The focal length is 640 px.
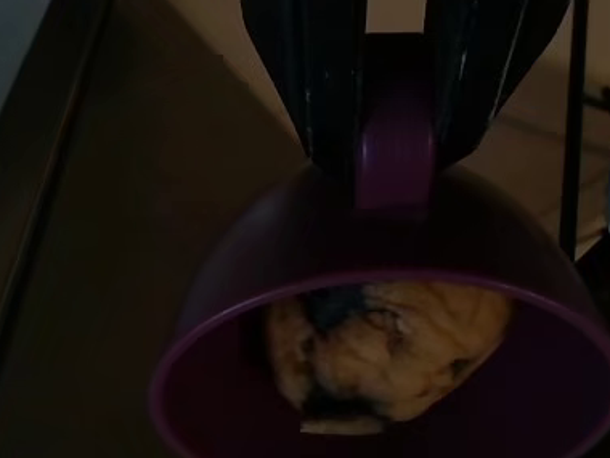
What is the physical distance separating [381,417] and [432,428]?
0.092ft

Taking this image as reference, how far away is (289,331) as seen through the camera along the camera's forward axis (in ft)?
0.528

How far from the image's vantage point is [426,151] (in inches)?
3.50

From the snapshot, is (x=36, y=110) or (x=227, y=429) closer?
(x=227, y=429)

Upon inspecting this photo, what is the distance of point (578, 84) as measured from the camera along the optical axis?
83.2 cm

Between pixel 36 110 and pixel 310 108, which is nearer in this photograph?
pixel 310 108

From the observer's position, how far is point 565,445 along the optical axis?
15.1 centimetres

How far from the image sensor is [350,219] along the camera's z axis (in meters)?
0.100

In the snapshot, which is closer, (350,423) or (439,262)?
(439,262)

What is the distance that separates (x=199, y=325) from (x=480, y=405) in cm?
10.1

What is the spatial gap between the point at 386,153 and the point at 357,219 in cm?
1.4

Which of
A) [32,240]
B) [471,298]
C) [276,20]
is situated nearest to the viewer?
[276,20]

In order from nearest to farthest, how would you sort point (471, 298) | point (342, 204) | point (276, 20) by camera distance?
point (276, 20), point (342, 204), point (471, 298)

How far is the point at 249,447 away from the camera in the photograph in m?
0.169

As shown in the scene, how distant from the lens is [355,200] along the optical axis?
0.328 ft

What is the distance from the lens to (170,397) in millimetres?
144

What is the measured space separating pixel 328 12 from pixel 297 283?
4.1 centimetres

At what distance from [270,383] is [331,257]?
9.5 cm

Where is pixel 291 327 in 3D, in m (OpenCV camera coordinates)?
(-0.003, 0.025, 0.161)

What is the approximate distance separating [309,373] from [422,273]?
0.077 meters

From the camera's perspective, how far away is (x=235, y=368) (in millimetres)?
173

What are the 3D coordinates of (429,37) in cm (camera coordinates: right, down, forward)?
(1.7, -2.6, 8.7)

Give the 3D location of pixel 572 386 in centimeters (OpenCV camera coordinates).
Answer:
(6.5, 3.9, 15.1)
